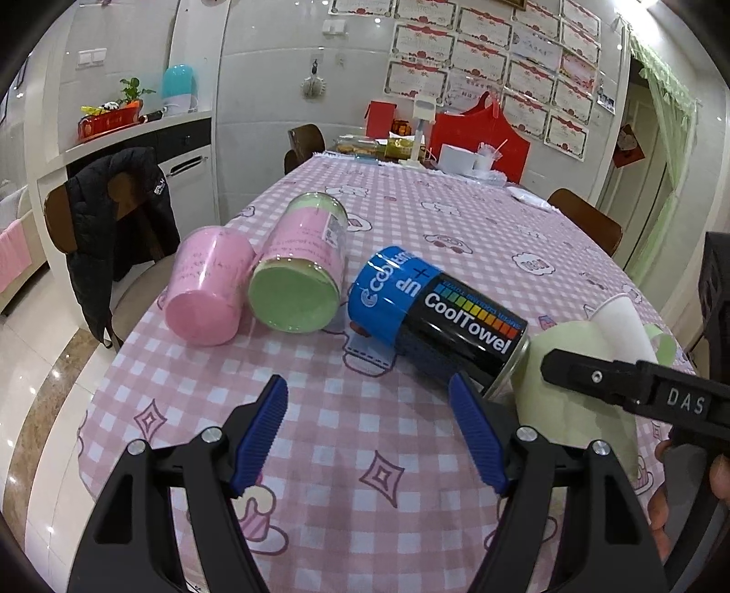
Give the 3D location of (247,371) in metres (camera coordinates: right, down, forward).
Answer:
(-0.080, 0.044, 0.173)

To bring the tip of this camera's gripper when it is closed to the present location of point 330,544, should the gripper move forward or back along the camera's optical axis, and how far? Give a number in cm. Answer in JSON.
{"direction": "back", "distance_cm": 3.1}

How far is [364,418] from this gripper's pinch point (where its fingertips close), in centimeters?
4.6

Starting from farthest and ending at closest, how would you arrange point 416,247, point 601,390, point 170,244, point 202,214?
point 202,214, point 170,244, point 416,247, point 601,390

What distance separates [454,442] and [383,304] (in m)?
0.098

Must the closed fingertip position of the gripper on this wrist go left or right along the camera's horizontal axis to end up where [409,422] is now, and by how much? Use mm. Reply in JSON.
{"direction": "right", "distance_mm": 26}

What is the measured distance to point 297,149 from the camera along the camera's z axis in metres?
0.714

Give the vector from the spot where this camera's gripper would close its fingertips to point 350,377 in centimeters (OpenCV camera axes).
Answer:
(-1.1, 1.4, 5.3)

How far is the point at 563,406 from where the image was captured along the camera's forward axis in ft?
0.375

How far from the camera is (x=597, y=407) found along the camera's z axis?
0.329 feet

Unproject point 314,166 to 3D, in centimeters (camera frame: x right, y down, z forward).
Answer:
(-12.8, -33.4, 61.1)

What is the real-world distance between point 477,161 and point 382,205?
24.50 inches

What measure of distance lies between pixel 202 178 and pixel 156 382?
4.558 ft

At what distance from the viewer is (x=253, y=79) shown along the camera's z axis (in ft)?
3.079

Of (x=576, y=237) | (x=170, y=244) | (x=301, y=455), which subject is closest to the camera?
(x=301, y=455)

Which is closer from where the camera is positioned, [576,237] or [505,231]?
[505,231]

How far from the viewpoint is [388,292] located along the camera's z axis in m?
0.174

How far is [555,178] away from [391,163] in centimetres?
105.5

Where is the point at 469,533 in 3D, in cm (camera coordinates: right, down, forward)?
(5.6, 12.4, 10.8)

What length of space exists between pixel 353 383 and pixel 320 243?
0.317 ft

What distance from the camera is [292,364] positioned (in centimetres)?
18.4

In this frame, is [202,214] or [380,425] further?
[202,214]

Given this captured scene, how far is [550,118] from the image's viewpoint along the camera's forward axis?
0.950 m

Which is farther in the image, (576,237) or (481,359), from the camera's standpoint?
(576,237)

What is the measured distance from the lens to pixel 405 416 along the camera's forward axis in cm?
16.6

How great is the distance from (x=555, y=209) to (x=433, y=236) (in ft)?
2.337

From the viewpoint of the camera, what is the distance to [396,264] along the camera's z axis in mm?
179
